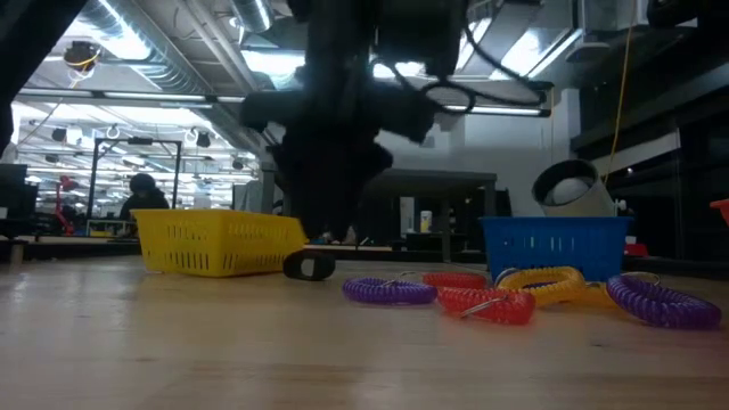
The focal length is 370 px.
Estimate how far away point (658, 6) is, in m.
0.367
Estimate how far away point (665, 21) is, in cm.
37.0
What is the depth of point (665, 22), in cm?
37.0
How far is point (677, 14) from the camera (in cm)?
36.2
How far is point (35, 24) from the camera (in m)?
0.365
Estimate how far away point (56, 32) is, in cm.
38.4
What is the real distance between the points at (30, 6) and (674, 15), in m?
0.622
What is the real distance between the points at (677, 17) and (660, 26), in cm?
1.5
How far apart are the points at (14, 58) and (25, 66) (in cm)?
1.3
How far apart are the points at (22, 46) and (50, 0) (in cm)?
5.3
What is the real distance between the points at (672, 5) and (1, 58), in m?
0.649
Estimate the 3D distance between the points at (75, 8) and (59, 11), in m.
0.016
